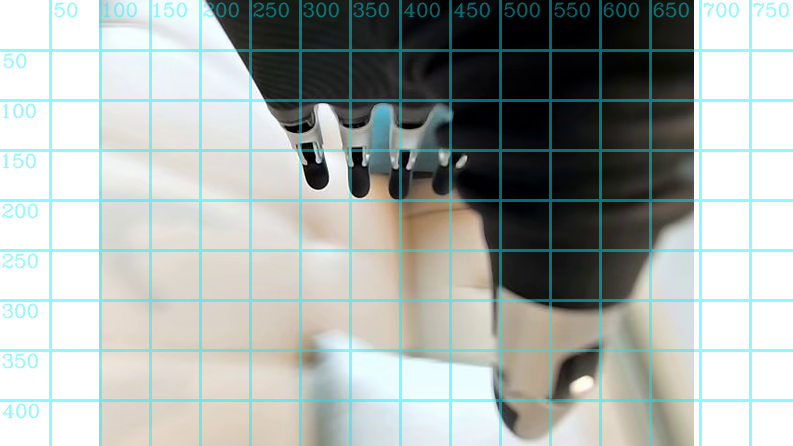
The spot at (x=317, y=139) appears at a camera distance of 14.7 centimeters.
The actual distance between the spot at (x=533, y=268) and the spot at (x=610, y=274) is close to 1.4 centimeters.
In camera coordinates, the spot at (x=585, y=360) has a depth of 7.0 centimeters.
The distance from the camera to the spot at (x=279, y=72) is 7.5 centimeters.
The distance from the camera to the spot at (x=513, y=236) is 6.1 centimeters.
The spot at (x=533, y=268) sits 6.2 centimeters from the camera.
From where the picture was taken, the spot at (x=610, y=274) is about 5.7 centimeters away.
